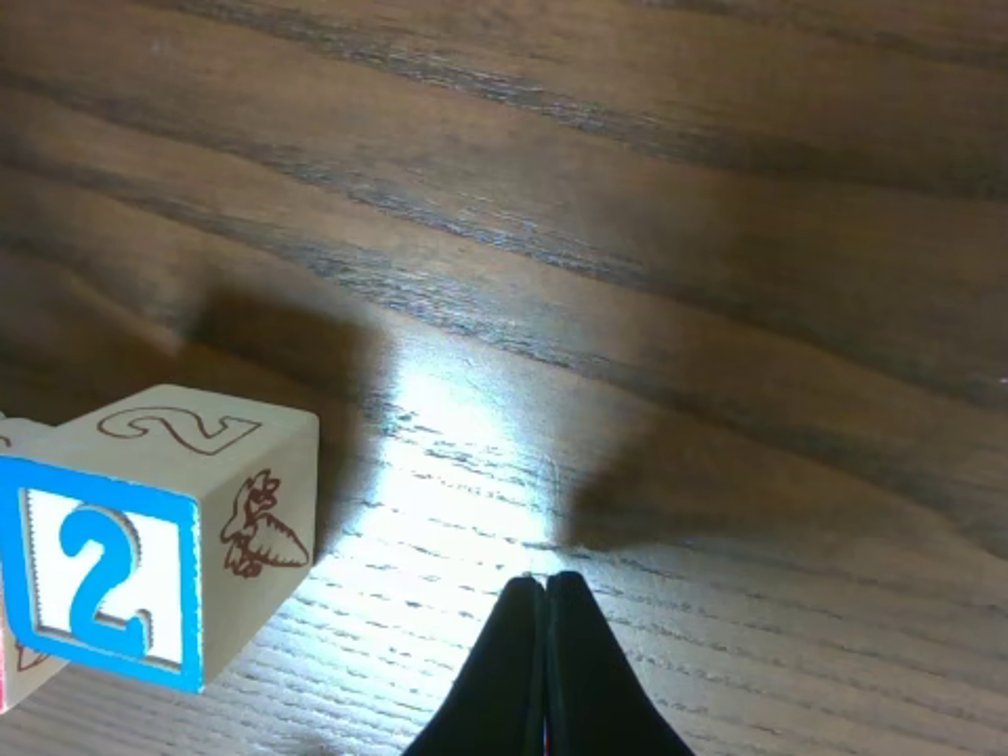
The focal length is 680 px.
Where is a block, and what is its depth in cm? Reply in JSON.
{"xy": [156, 502], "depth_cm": 8.0}
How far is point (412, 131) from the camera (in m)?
0.093
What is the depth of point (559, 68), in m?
0.087
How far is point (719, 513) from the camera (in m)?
0.100
